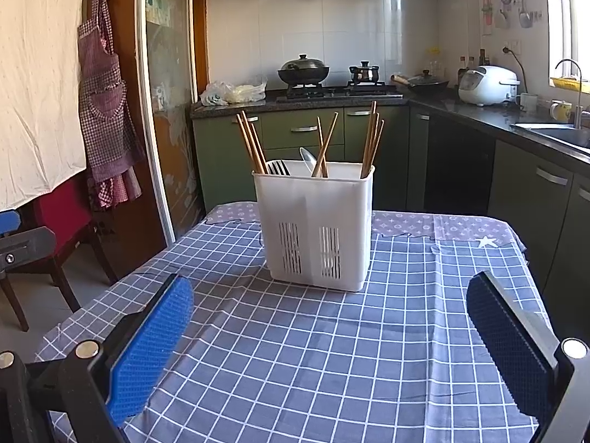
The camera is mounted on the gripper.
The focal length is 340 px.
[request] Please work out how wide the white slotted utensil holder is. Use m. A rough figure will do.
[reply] 0.14 m.
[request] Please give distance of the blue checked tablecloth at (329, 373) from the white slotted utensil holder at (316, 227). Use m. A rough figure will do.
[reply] 0.17 m.
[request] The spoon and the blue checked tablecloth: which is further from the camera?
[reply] The spoon.
